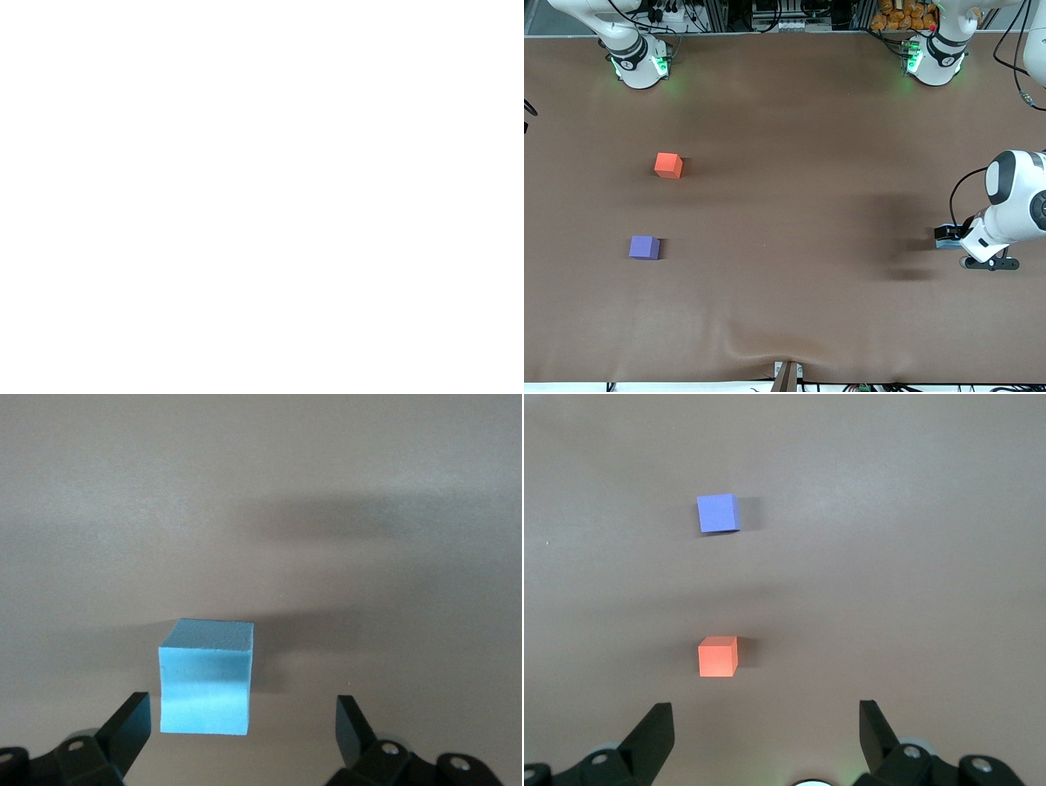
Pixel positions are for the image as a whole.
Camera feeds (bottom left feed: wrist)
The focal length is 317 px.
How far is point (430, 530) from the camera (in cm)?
23.4
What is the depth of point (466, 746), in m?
0.278
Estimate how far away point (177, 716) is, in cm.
20.2
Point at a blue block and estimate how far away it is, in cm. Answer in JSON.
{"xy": [204, 681], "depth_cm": 19.7}
